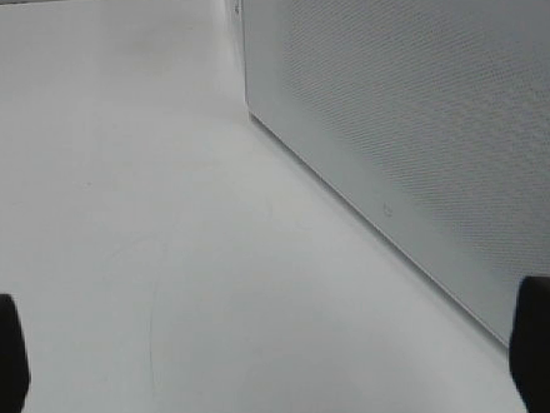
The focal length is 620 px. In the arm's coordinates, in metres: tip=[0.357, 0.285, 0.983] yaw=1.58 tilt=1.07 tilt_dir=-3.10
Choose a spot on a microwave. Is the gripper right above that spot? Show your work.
Microwave: pixel (460, 119)
Going straight down, the gripper lands: below the picture
Error right in the picture ≈ 0.099 m
Error up in the picture ≈ 0.194 m
Picture right, in the arm's axes = (cos(yaw), sin(yaw)) = (cos(1.58), sin(1.58)) = (-0.009, 1.000)
Picture up, in the arm's axes = (-sin(yaw), cos(yaw)) = (-1.000, -0.009)
Move = error right × picture right + error up × picture up = 0.099 × (-0.009, 1.000) + 0.194 × (-1.000, -0.009) = (-0.195, 0.097) m
Target = tip + move = (0.357, 0.285) + (-0.195, 0.097) = (0.162, 0.382) m
Length of the move = √((-0.195)² + 0.097²) = 0.218 m
Lined up (within 0.02 m)? 0.218 ≥ 0.02, so no
